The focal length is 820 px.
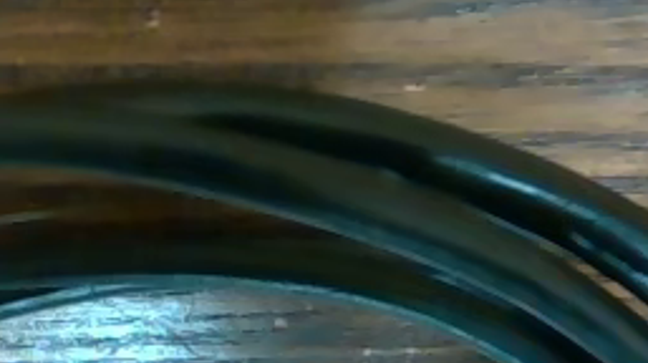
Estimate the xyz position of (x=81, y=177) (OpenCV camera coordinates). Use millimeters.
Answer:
(-20, 0, 68)

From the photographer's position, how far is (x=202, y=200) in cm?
7.0

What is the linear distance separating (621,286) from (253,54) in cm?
3.6

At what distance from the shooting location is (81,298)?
7.2 centimetres

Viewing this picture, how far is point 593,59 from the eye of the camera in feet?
0.237

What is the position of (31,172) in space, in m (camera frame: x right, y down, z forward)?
(-0.025, -0.001, 0.067)

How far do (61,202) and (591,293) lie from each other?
4.5 centimetres

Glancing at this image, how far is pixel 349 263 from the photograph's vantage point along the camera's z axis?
72mm

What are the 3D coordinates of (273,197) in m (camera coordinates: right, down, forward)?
(-0.004, 0.001, 0.064)

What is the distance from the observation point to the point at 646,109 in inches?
2.95

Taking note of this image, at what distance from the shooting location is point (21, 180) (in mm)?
67

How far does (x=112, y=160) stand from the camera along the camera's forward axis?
0.208ft

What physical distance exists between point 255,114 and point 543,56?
24 millimetres

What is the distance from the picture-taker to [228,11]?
0.217ft

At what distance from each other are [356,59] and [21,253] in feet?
0.106

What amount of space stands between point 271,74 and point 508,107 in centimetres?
2.0

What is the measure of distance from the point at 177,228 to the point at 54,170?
0.039 feet

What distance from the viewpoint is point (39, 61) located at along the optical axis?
6.5 cm
